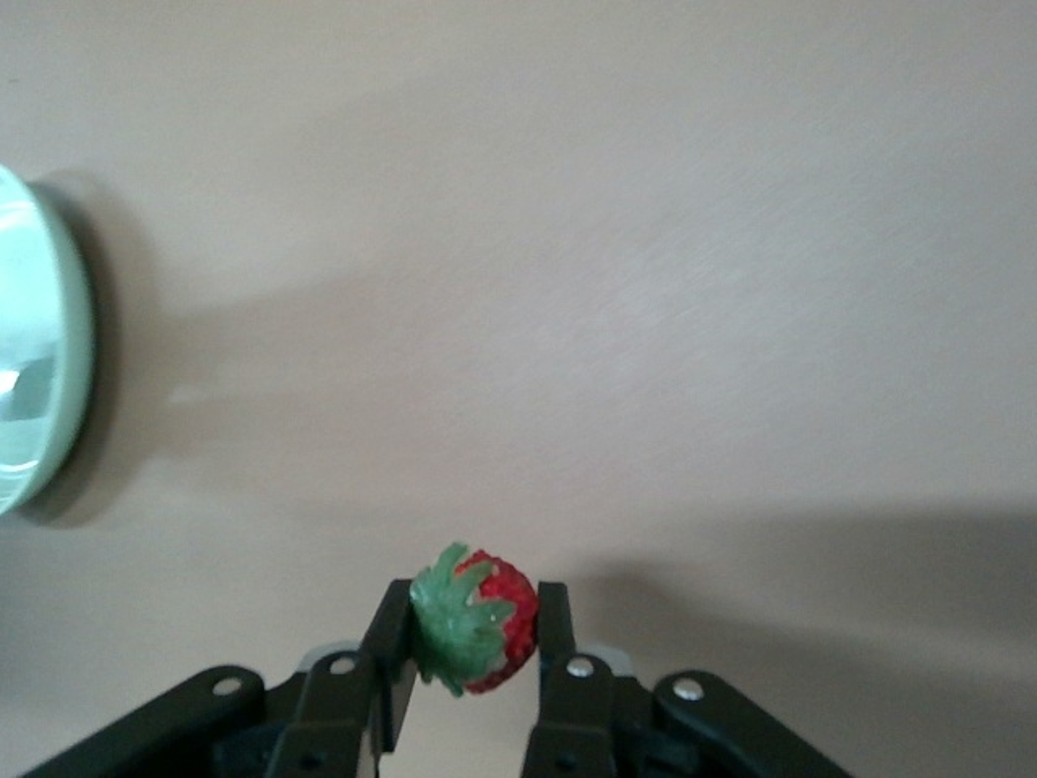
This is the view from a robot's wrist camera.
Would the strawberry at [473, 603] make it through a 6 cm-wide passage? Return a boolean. true
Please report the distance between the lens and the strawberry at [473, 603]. 13.7 cm
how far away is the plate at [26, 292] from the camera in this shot 32.5 cm
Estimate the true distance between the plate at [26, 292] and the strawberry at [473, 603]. 32.8 cm
